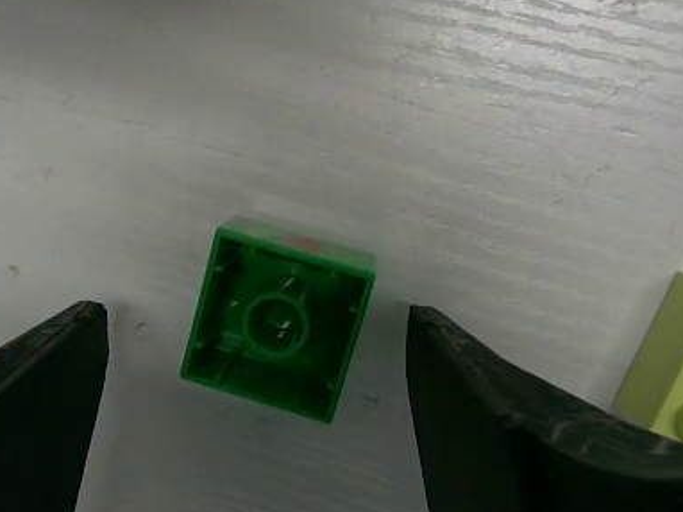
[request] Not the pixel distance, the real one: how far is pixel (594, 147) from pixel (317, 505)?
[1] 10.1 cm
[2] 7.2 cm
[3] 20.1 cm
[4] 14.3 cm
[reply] [1]
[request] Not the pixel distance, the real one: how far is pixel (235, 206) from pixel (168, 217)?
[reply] 1.6 cm
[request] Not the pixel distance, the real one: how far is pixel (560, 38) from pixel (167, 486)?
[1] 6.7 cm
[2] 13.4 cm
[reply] [2]
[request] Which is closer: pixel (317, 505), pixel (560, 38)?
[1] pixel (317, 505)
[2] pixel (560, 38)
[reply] [2]
